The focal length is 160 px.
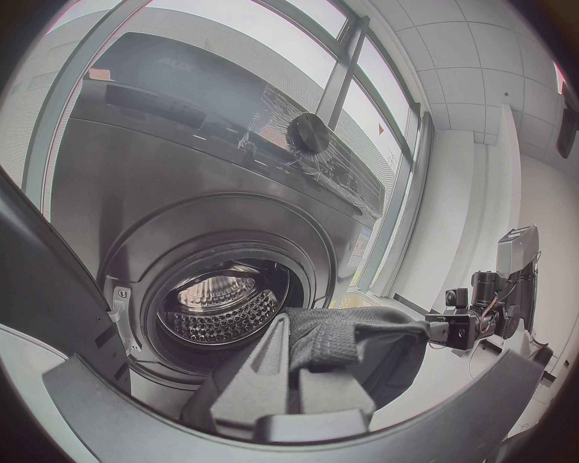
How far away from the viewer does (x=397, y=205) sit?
1765 mm

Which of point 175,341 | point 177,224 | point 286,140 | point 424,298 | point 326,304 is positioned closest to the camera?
point 177,224

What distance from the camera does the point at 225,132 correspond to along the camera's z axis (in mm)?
144

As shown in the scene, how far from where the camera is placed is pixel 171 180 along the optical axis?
0.441 ft

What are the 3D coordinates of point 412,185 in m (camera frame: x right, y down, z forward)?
(1.651, -0.619, 1.722)

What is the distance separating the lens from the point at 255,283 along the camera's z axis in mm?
605

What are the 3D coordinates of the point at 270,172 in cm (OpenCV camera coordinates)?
(-2.3, -7.4, 18.9)

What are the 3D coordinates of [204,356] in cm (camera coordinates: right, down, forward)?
(-19.5, 28.8, 27.3)

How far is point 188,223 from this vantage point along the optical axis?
16.2 centimetres

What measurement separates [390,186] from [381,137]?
0.635 metres

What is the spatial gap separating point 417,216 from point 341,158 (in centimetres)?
229.2

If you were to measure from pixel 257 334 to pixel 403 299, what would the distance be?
234.7 cm

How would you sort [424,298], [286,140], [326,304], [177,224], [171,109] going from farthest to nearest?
1. [424,298]
2. [326,304]
3. [286,140]
4. [177,224]
5. [171,109]

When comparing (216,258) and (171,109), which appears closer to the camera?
(171,109)

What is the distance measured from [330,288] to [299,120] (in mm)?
348

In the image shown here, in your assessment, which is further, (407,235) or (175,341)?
(407,235)

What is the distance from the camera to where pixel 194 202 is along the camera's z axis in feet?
0.516

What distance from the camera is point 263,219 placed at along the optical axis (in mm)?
215

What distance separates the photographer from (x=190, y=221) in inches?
6.40

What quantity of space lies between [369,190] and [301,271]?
0.230 meters

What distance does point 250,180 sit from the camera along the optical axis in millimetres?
181

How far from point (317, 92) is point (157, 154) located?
117.8 cm

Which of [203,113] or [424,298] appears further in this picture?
[424,298]
